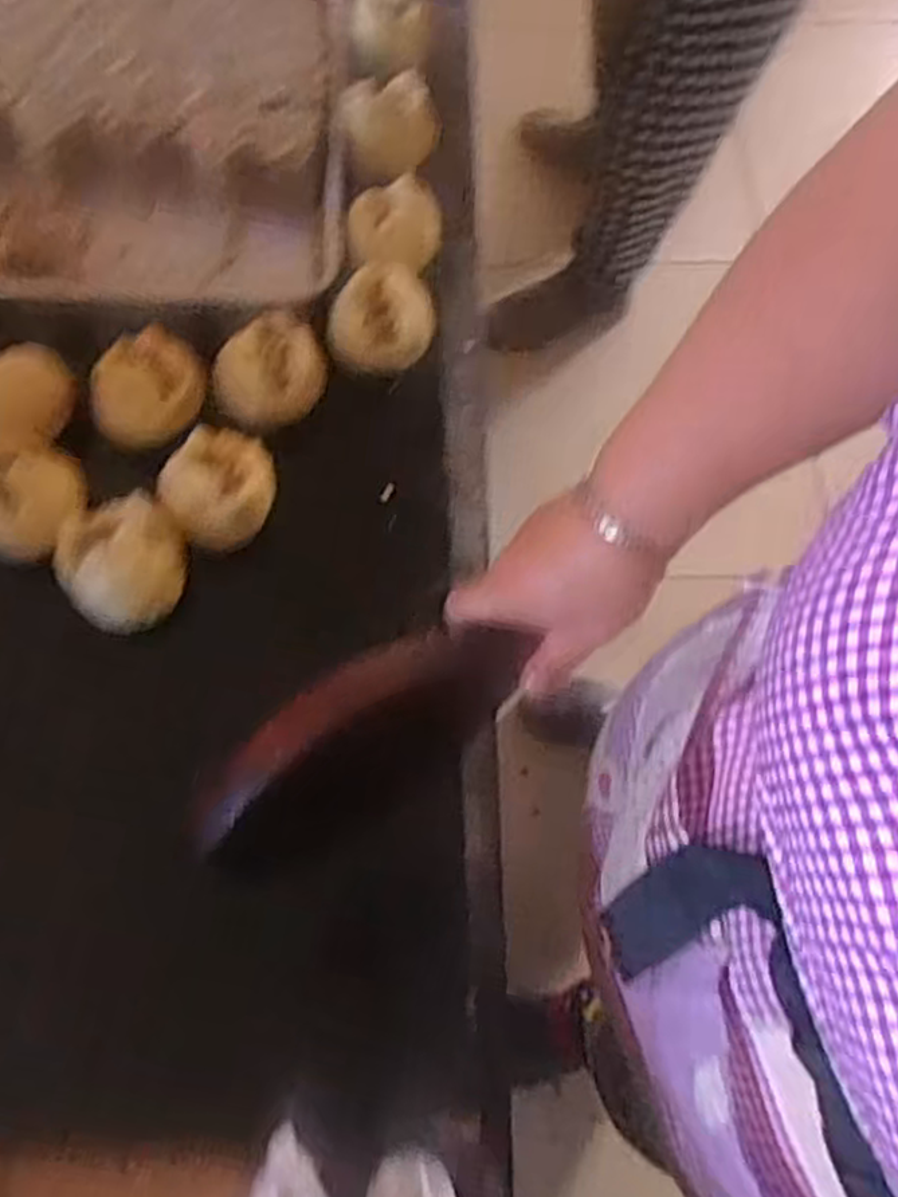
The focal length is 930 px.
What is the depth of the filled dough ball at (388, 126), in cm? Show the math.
Edge pixels: (363, 79), (395, 178)
Actual size ~ 8.7 cm
Size in pixels = sqrt((395 - 363)**2 + (178 - 79)**2) = 104 px
Distance from the camera = focal length * actual size / size in pixels = 930 * 8.7 / 104 = 77.8 cm
